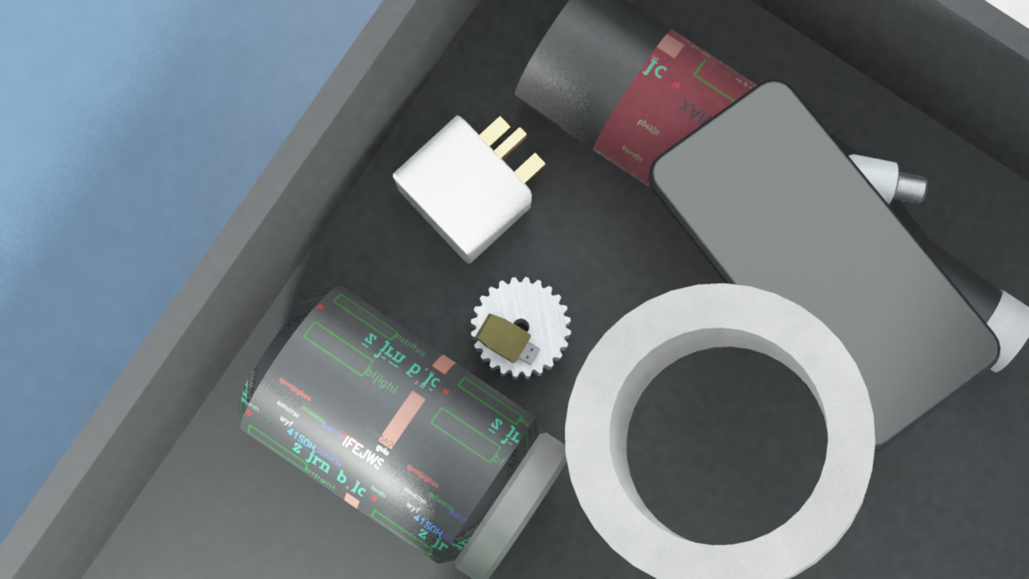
Say the depth of the point at (990,358). Report lengths in m. Leave out the unit.
0.618

Say the depth of the point at (242,526). Report lengths in m. Leave out the unit.
0.704

Say the depth of the point at (440,431). Report lengths in m. Leave out the unit.
0.639

Say the depth of the gear at (530,313). Report lengths in m. Leave out the unit.
0.694

